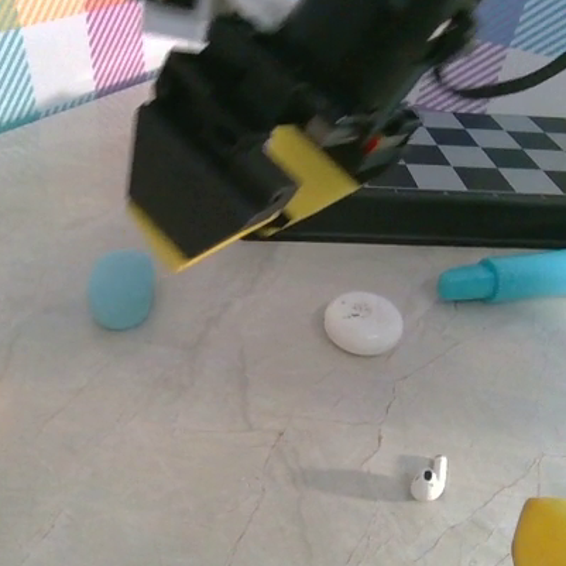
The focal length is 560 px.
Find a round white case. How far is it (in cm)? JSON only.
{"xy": [363, 323], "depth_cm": 34.4}
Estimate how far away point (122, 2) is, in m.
0.65
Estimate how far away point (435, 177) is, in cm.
44.5
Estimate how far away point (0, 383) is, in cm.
31.7
